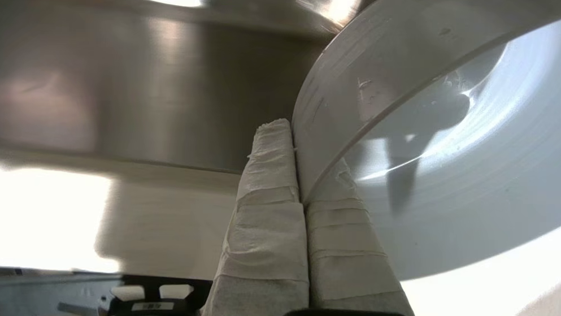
Is pixel <211, 3> or pixel <13, 219> the nearer one?
=> Pixel <13, 219>.
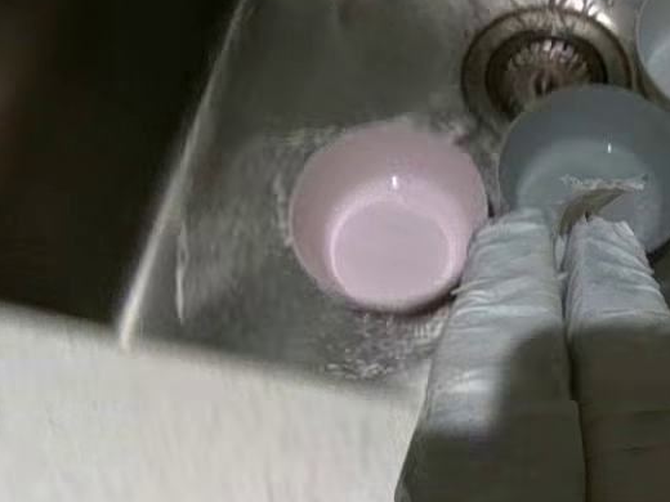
Is pixel <277, 121> or pixel <211, 422> the nearer one?
=> Pixel <211, 422>.
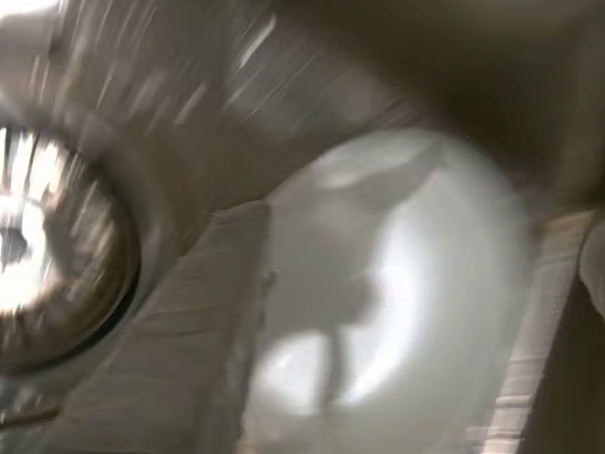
Is pixel <3, 103> or pixel <441, 392> the nearer one?
=> Pixel <3, 103>.
